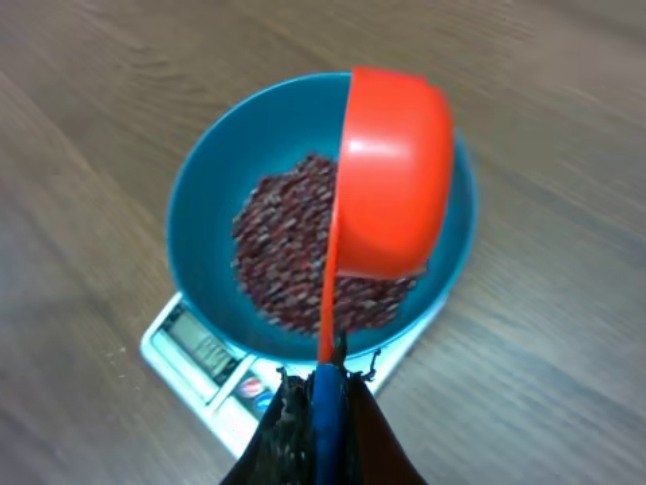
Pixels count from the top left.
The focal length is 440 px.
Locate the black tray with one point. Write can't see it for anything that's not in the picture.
can't see it

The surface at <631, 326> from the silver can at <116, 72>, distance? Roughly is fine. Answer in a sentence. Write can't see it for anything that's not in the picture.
can't see it

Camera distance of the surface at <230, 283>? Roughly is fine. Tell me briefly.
Depth: 27 cm.

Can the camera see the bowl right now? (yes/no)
Yes.

